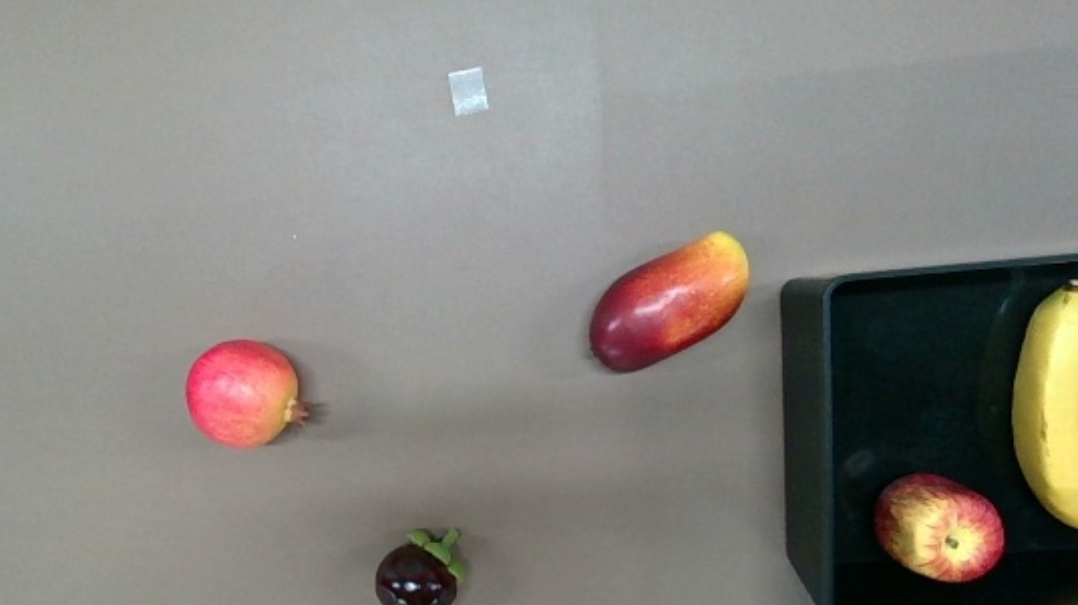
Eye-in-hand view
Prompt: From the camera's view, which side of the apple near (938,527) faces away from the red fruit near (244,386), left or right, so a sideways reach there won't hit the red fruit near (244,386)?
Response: right

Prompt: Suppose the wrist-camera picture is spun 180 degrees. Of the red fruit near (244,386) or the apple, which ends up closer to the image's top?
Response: the apple

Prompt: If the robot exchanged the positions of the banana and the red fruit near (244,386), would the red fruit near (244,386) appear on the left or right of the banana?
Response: right

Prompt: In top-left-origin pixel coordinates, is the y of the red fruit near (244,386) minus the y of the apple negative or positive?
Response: negative

